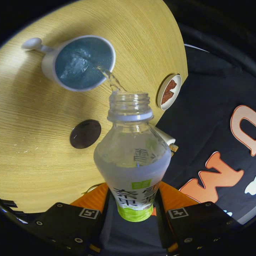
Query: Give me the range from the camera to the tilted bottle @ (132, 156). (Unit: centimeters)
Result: 7.5 centimeters
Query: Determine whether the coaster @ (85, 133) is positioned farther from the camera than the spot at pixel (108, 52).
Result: yes
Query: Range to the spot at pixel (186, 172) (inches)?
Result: 21.5 inches
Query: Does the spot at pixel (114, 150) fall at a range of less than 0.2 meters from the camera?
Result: yes
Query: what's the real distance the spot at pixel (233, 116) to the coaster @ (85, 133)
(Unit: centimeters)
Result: 78.7 centimeters
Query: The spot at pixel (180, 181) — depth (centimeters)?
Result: 54.8 centimeters
